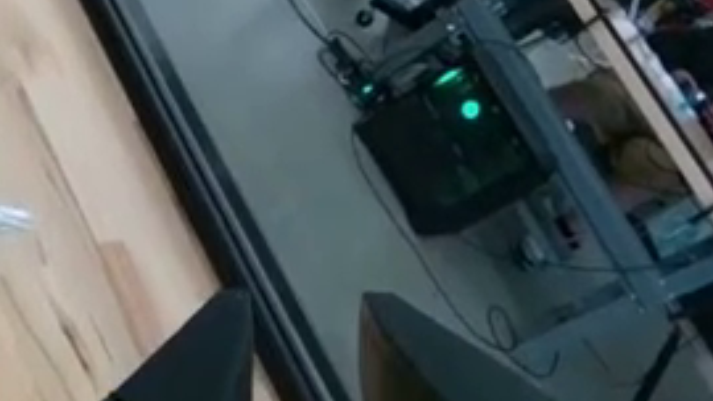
When you look at this picture and think about how far things are from the camera, which would you say is nearer, the surface at x=500, y=14 or the surface at x=120, y=201?
The surface at x=120, y=201
Please identify which of the surface at x=122, y=120 and the surface at x=421, y=175 is nearest the camera.
The surface at x=122, y=120
I want to know how far the surface at x=577, y=302 is from the camera. Answer in m.
Approximately 3.40 meters
From the camera, how far is the surface at x=555, y=373? Answer in m.
Approximately 3.27 meters
Work out how far the surface at x=120, y=201 is from the surface at x=215, y=32. Answer in m.
Approximately 2.30 meters
Work out how far the surface at x=215, y=32 is from the camera's viewpoint. Answer in m.
Approximately 2.76 meters
